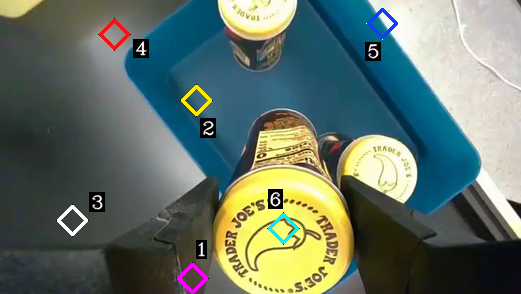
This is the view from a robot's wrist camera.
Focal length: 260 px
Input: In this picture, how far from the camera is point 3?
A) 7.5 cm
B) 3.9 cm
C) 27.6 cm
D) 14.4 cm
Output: C)
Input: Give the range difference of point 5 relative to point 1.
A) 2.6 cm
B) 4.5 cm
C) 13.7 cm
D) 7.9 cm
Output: C)
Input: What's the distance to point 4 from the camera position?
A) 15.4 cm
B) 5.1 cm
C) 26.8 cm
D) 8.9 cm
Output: C)
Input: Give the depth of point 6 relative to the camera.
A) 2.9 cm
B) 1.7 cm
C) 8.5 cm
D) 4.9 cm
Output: C)
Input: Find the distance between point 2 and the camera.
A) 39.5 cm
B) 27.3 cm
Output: B)
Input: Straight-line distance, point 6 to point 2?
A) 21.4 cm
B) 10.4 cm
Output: A)
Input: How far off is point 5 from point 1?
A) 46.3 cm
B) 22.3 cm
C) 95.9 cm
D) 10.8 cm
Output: B)
